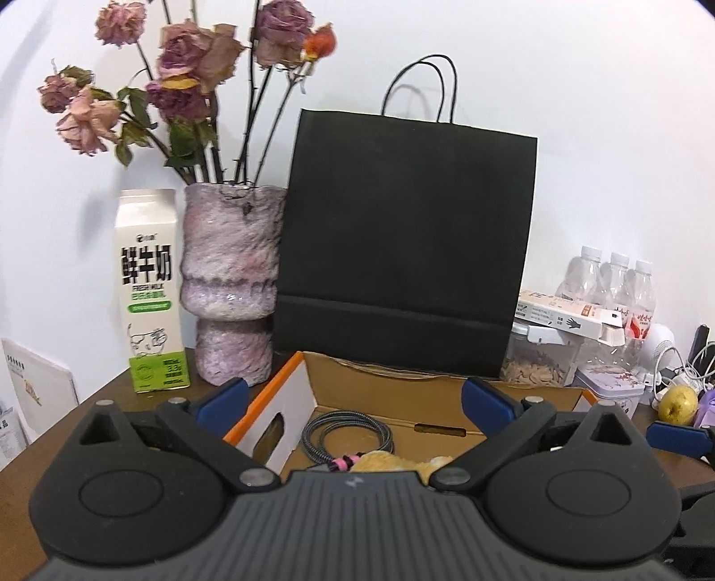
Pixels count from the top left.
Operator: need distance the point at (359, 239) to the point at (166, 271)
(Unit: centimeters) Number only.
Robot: 21.0
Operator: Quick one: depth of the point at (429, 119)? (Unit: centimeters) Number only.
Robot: 39.0
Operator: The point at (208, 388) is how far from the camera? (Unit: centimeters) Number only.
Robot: 36.7
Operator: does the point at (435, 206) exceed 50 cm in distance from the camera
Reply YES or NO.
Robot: NO.
